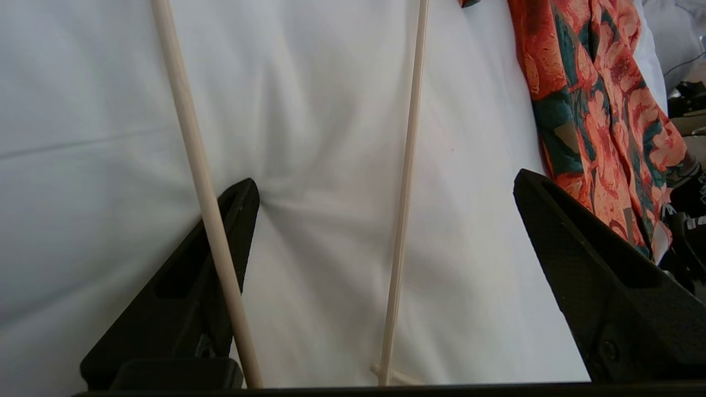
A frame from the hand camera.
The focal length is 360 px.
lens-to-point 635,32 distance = 51.8 cm
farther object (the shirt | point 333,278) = The shirt
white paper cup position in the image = Not in view
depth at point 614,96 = 43.1 cm
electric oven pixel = Not in frame
